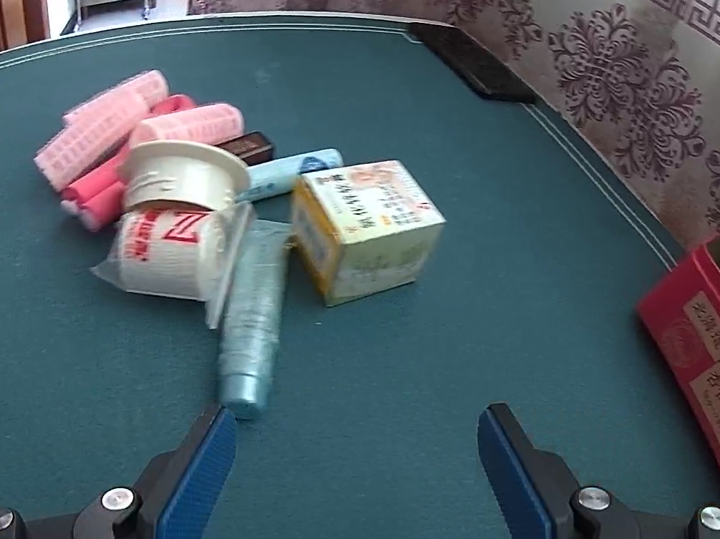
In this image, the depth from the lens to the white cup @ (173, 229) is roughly 16.7 centimetres.
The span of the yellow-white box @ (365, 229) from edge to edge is 6.7 centimetres.
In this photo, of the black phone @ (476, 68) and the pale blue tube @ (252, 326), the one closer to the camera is the pale blue tube.
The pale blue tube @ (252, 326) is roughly 2.5 centimetres across.
